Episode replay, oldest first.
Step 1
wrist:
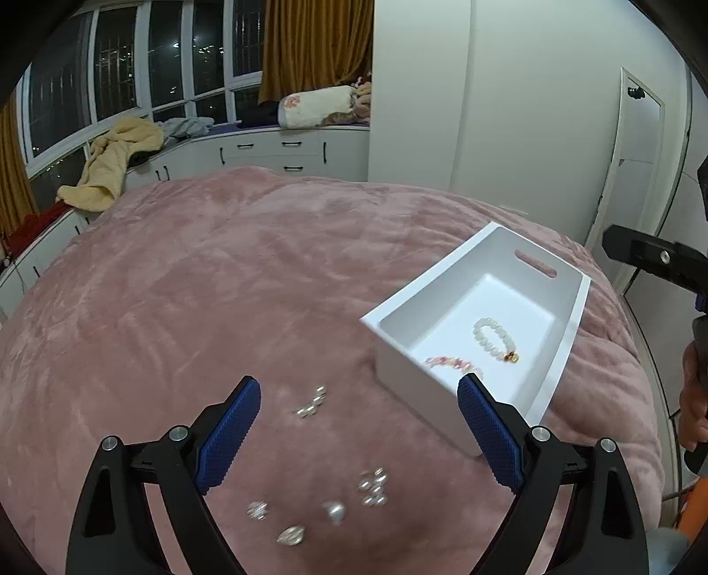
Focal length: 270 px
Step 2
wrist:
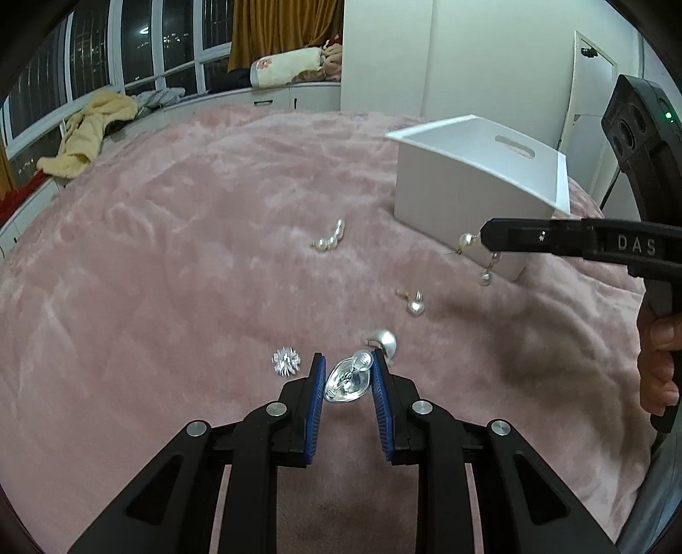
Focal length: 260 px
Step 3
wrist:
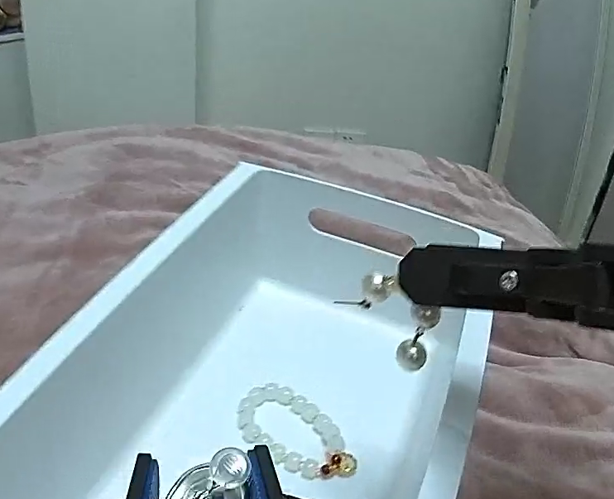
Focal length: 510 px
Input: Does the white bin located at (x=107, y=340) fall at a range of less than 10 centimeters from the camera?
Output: no
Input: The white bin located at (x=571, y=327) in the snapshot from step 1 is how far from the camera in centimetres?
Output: Estimated at 22.8 centimeters.
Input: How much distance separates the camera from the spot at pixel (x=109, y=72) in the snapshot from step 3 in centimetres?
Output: Somewhere near 102.4 centimeters.
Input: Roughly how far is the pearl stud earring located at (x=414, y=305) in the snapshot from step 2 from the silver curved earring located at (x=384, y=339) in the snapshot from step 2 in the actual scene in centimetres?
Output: Roughly 4.1 centimeters.
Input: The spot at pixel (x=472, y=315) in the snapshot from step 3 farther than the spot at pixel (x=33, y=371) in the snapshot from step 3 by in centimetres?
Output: 6.1 centimeters behind.
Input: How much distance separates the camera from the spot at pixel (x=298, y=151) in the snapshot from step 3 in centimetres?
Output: The camera is 59.6 centimeters from the spot at pixel (x=298, y=151) in the snapshot from step 3.
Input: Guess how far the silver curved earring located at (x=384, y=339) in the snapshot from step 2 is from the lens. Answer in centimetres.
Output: Maybe 18.6 centimeters.
